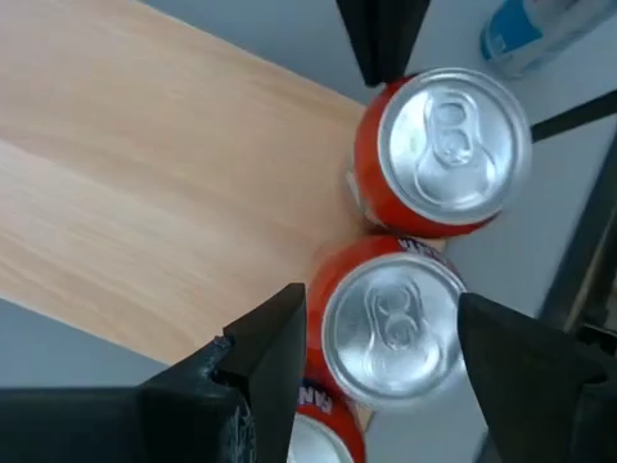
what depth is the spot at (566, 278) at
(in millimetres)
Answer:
127 mm or so.
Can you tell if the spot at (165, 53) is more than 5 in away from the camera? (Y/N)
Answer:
Y
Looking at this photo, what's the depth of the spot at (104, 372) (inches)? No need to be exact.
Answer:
12 in.
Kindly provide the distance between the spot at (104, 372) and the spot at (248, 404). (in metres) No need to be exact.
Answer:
Just about 0.28 m.
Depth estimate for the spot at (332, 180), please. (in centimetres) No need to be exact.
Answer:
Roughly 26 cm from the viewpoint.
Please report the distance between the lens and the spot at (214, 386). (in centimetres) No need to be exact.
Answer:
The depth is 6 cm.
